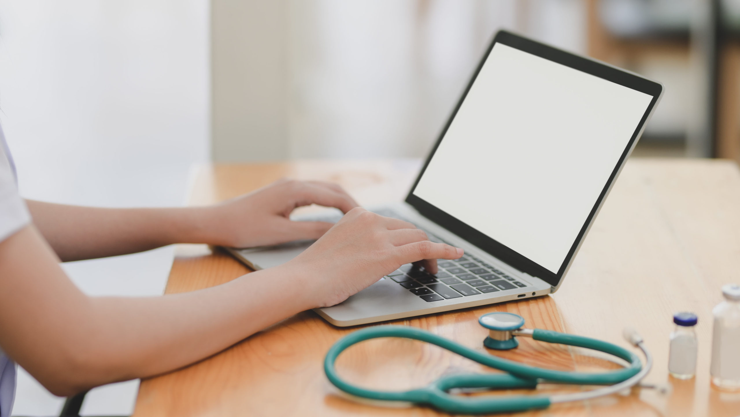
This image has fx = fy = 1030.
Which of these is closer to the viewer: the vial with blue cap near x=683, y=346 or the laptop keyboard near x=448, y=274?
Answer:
The vial with blue cap.
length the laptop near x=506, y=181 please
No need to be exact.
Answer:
0.37 meters.
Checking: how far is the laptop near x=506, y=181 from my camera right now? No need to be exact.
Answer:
1.00 meters.
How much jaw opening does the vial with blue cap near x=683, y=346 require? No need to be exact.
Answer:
0.02 meters.
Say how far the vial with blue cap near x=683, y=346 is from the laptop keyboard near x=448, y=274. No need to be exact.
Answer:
0.23 meters.
